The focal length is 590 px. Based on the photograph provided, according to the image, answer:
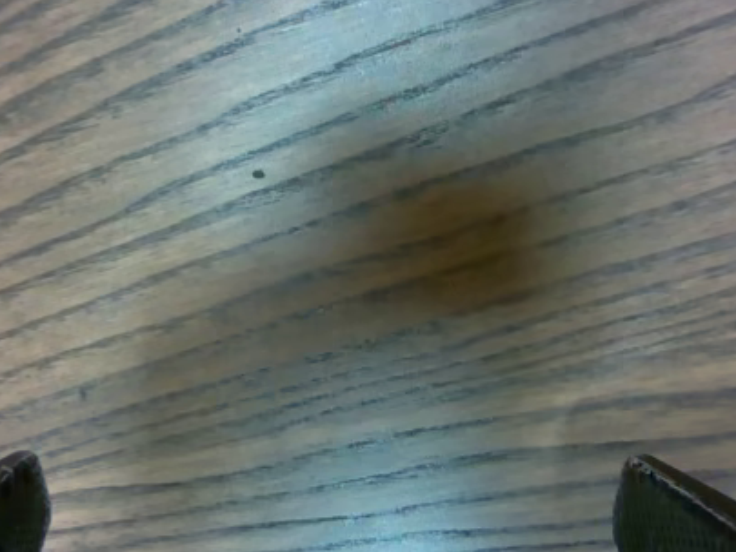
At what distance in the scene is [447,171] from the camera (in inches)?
4.66

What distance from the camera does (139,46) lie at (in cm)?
11.6

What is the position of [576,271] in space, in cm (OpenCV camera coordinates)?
(4.2, -0.1, 12.1)

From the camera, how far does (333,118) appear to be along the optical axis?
0.12 m

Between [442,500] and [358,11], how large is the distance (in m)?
0.10

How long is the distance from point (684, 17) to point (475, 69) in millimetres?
38

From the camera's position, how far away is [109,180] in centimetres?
12.2

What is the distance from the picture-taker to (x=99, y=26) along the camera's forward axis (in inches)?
4.57

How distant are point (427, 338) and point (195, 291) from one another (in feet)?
0.17

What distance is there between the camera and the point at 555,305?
0.12m

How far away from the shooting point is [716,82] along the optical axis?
0.370 ft

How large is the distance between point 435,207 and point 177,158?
0.05m

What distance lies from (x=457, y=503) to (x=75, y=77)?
0.12m

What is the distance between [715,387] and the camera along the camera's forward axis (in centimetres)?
12.4

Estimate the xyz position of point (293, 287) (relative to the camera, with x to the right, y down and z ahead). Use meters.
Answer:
(-0.016, 0.002, 0.125)

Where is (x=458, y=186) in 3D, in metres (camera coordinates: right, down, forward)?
(0.018, -0.018, 0.119)

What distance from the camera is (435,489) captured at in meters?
0.13

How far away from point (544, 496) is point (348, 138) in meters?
0.09

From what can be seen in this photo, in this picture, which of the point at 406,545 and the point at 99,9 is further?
the point at 406,545
